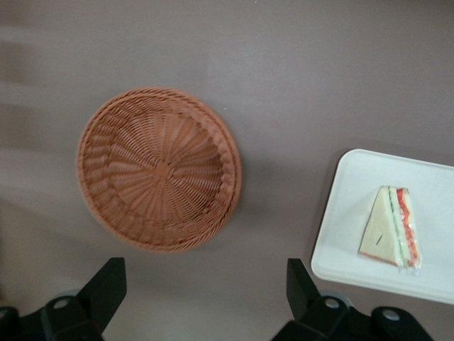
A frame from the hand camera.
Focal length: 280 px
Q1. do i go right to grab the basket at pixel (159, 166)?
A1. nope

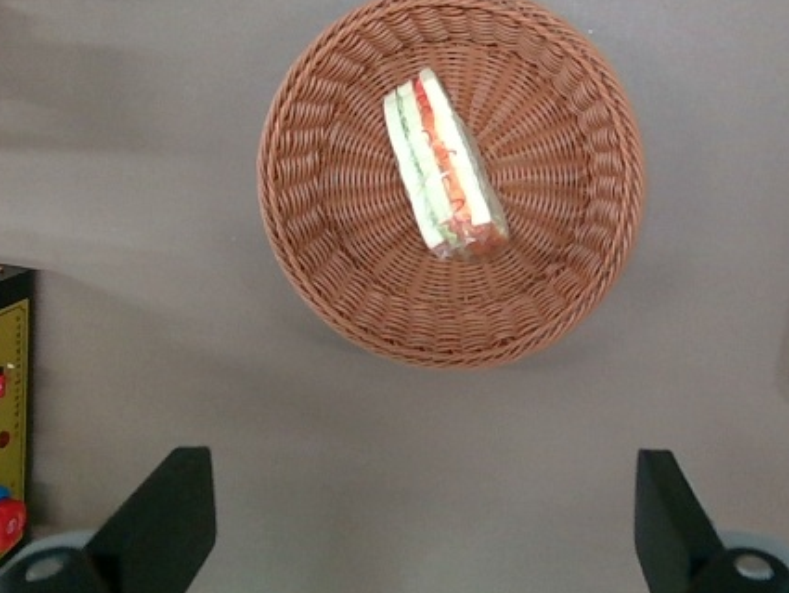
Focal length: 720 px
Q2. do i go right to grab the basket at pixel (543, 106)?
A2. yep

